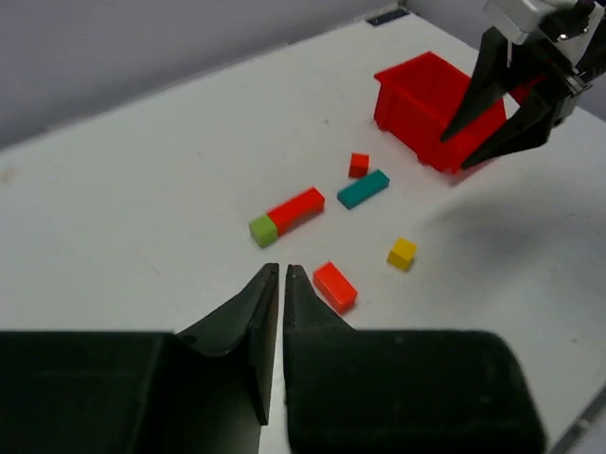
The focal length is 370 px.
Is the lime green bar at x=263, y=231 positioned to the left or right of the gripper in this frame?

Left, that's it.

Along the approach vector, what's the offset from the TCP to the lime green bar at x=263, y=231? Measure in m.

About 0.198m along the axis.

